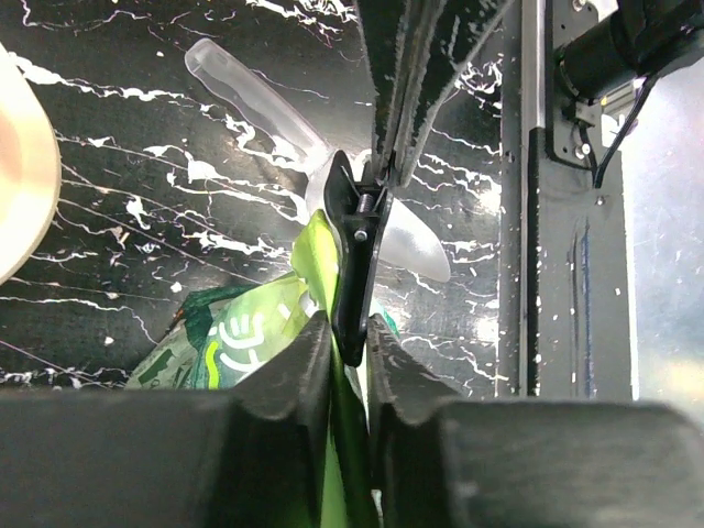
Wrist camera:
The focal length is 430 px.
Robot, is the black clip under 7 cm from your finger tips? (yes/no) yes
